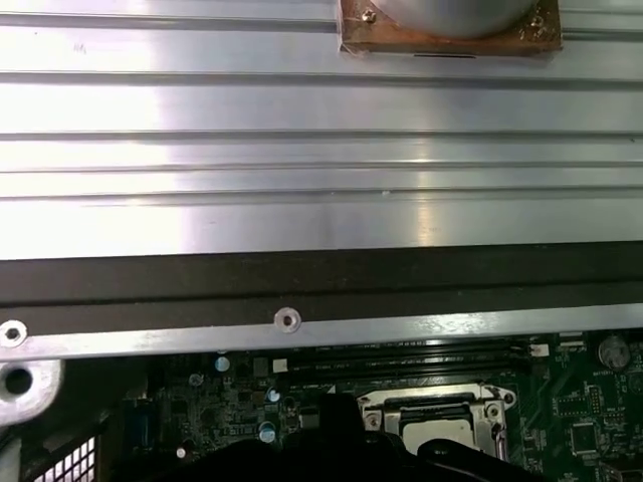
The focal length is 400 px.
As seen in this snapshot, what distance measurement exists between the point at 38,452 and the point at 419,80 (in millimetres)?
280

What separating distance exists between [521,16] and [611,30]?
81 millimetres

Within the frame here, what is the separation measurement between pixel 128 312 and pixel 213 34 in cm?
24.7

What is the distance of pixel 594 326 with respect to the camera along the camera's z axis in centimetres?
8.3

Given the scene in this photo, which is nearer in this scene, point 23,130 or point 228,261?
point 228,261

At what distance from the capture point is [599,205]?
28.3 centimetres

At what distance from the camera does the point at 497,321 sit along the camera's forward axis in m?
0.081

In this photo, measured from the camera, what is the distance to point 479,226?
273mm

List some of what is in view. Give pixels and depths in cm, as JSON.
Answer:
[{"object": "cpu", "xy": [442, 431], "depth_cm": 21.4}, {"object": "case wall", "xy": [302, 286], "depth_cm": 7.6}]

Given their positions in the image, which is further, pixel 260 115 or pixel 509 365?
pixel 260 115

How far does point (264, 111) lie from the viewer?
262 millimetres

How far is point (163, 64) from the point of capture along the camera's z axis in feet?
0.844

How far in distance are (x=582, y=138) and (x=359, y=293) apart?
0.291 m

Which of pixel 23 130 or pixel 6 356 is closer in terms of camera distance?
pixel 6 356

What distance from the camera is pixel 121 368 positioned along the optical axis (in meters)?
0.140

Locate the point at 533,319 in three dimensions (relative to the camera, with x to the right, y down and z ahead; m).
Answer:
(0.044, 0.015, 0.081)

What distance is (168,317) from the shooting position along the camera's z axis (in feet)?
0.243

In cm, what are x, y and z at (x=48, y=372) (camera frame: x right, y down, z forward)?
(-5.1, 2.4, 7.3)
